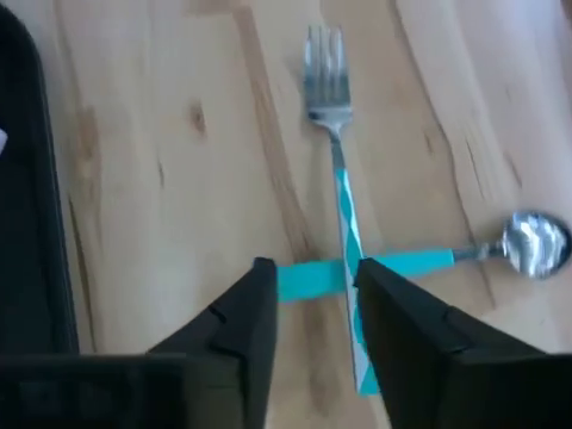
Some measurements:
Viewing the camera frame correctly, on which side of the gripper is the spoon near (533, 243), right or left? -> Right.
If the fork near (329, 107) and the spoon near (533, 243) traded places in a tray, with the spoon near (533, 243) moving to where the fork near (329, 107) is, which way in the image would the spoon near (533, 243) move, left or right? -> Left.
